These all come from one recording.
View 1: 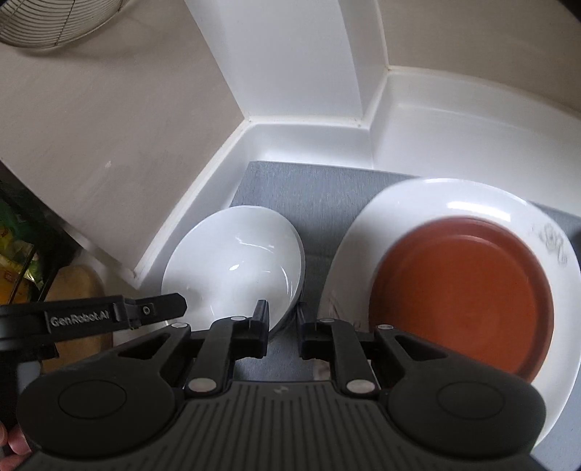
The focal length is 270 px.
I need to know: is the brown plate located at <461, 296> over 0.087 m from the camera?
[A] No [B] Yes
[B] Yes
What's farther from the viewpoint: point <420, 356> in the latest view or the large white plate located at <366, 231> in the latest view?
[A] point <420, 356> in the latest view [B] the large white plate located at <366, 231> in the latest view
[B] the large white plate located at <366, 231> in the latest view
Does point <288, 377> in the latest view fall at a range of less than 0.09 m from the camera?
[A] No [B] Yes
[A] No
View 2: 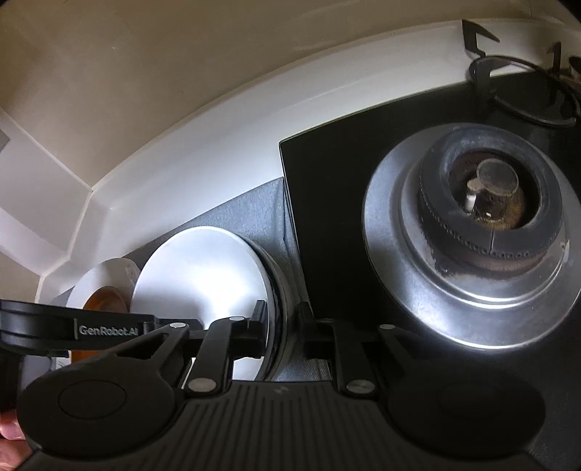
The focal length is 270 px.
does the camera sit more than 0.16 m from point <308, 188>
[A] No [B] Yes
[B] Yes
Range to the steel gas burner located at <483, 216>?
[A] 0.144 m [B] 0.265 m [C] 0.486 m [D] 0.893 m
[A] 0.144 m
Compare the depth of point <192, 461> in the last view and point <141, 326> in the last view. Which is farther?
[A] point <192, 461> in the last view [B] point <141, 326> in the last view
[B] point <141, 326> in the last view
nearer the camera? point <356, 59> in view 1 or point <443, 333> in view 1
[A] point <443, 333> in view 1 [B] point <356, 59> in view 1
[A] point <443, 333> in view 1
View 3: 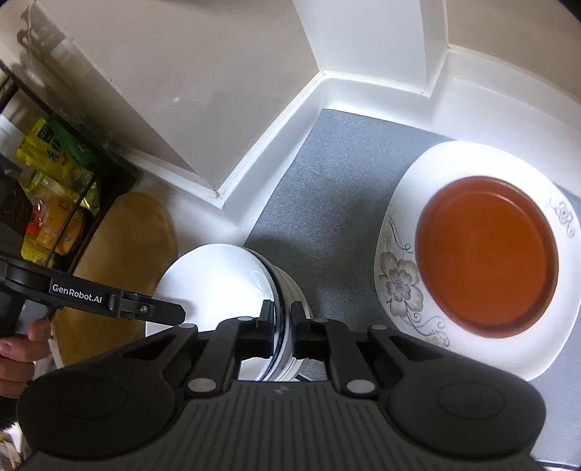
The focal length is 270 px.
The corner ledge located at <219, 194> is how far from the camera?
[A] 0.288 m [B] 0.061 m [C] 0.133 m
[A] 0.288 m
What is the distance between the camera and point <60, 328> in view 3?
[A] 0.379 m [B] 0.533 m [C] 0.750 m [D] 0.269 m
[A] 0.379 m
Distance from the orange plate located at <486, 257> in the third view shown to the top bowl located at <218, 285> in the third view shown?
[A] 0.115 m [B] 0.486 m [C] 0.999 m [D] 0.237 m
[D] 0.237 m
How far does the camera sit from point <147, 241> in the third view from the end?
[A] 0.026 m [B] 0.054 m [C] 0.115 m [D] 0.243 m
[D] 0.243 m
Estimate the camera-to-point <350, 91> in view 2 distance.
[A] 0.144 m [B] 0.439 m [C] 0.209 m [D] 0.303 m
[D] 0.303 m
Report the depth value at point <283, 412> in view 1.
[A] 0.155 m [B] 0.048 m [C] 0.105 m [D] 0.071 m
[B] 0.048 m
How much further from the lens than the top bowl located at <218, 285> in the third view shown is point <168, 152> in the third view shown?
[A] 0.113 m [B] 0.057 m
[B] 0.057 m
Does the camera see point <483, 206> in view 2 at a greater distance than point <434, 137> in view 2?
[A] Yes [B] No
[B] No
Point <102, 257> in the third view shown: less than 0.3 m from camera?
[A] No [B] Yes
[A] No
